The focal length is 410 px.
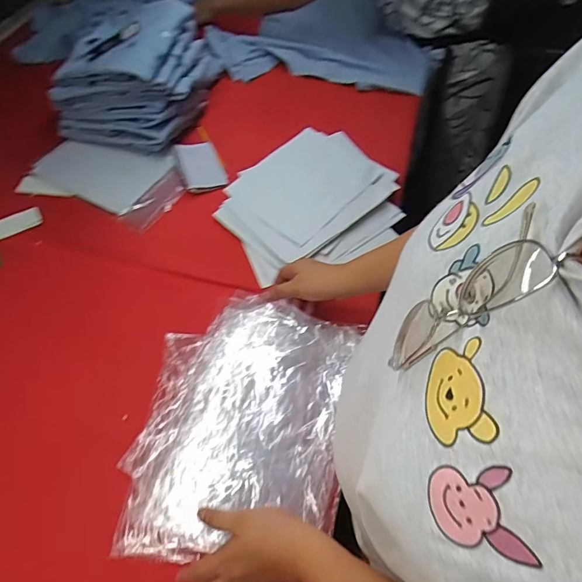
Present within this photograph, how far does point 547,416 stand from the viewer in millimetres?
185

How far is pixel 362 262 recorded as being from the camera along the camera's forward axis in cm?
59.5

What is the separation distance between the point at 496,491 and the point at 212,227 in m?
0.679

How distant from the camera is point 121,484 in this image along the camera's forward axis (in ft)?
1.806

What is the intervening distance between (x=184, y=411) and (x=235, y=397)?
7.8 centimetres

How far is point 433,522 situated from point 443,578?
2.8 centimetres

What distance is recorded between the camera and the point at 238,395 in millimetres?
616

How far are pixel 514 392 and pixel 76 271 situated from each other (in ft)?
2.474

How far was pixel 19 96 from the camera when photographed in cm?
88.2

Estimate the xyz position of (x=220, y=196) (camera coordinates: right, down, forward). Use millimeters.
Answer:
(-142, -191, 826)

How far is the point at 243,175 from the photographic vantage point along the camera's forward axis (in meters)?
0.831

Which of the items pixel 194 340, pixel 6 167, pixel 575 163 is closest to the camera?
pixel 575 163

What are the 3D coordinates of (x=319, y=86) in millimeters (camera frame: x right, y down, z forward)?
(76, -545, 1094)

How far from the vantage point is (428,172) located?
1320 mm

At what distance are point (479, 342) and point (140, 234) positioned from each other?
702 mm

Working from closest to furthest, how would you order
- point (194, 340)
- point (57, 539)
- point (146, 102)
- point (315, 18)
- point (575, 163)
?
1. point (575, 163)
2. point (57, 539)
3. point (194, 340)
4. point (146, 102)
5. point (315, 18)

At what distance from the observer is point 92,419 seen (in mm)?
616

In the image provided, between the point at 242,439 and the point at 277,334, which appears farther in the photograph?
the point at 277,334

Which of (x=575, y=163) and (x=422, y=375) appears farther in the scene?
(x=422, y=375)

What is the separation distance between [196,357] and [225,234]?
249mm

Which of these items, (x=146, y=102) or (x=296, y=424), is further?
(x=146, y=102)

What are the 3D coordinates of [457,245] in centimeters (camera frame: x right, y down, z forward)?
(11.1, -3.1, 27.4)

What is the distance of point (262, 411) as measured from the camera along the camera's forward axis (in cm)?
60.5
